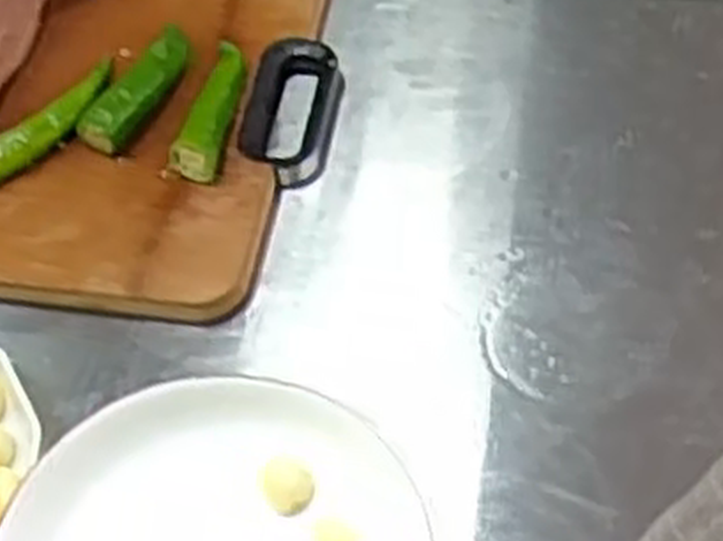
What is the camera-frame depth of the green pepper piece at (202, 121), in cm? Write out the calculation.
Edges: (229, 41), (188, 180)
Physical size parallel to the image plane ≈ 8.4 cm
Apparent size = √((229 − 188)² + (180 − 41)²) = 145 px
Focal length ≈ 1270 px
Distance = focal length × physical size ÷ apparent size = 1270 × 8.4 ÷ 145 = 73.6 cm
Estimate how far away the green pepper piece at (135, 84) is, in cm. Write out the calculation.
Edges: (186, 35), (91, 148)
Physical size parallel to the image plane ≈ 8.7 cm
Apparent size = √((186 − 91)² + (148 − 35)²) = 148 px
Distance = focal length × physical size ÷ apparent size = 1270 × 8.7 ÷ 148 = 74.7 cm
